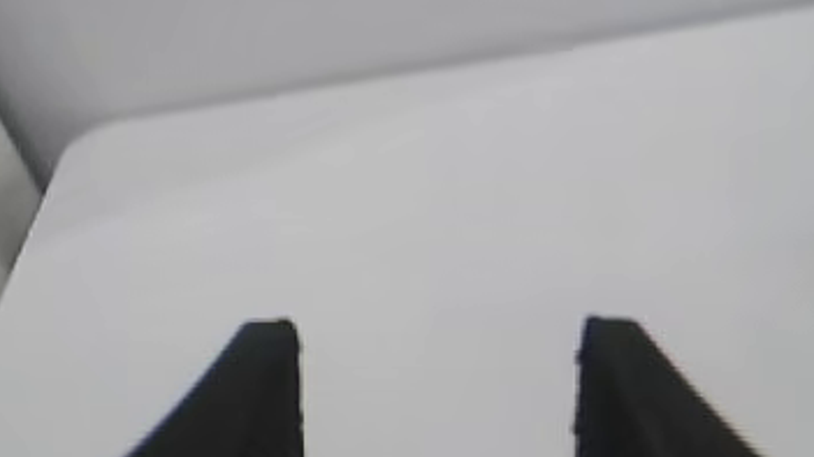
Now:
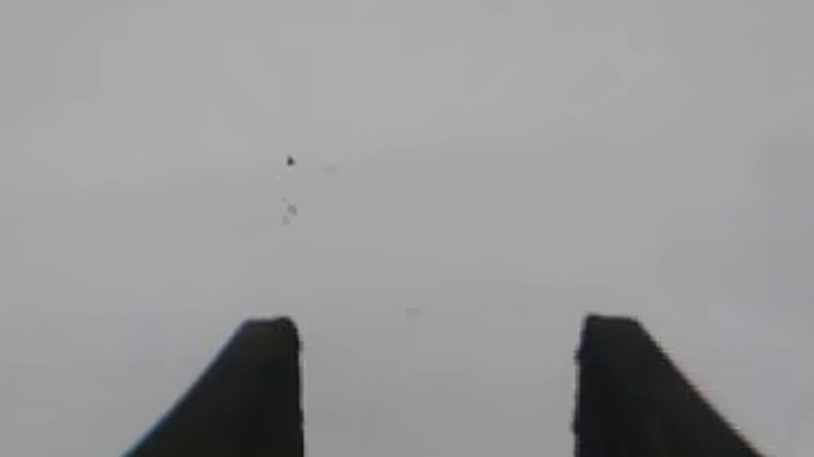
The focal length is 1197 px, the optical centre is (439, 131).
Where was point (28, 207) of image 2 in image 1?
out of view
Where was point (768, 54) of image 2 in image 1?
out of view
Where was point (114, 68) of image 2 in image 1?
out of view
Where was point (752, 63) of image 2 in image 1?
out of view
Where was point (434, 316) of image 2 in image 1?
out of view
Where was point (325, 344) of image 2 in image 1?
out of view
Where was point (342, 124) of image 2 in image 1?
out of view
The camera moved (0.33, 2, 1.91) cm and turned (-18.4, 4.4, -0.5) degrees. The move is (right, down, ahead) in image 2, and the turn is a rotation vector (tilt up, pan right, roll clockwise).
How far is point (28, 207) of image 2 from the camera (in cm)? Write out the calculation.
Match in image 1: out of view, so can't triangulate
Depth ~ 41.9 cm
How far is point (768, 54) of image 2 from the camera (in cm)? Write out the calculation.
Match in image 1: out of view, so can't triangulate
Depth ~ 41.5 cm
